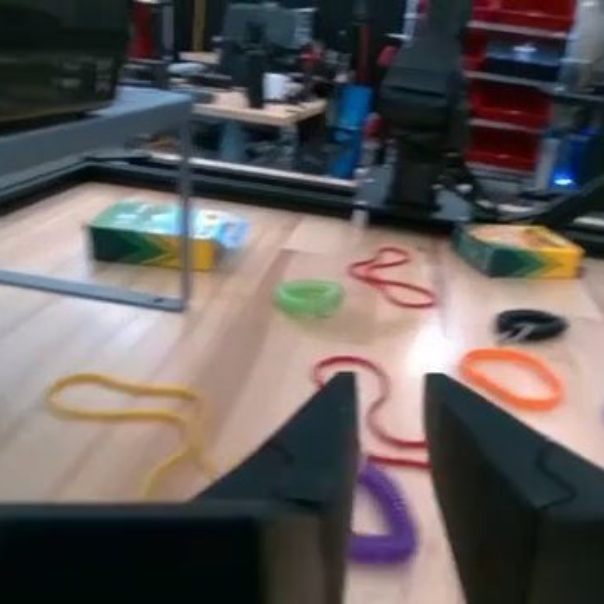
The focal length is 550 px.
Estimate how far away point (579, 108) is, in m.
3.534
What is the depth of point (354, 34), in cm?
347.2
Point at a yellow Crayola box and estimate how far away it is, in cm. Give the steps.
Position in the image: (512, 250)
Endpoints: (457, 251), (583, 251)
Span in the image = 583 - 457 = 126 px
True span ~ 11.5 cm
Distance = focal length * true span / span in the image = 550 * 11.5 / 126 = 50.2 cm
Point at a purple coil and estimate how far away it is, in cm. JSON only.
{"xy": [390, 547], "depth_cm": 20.5}
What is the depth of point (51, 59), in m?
0.178
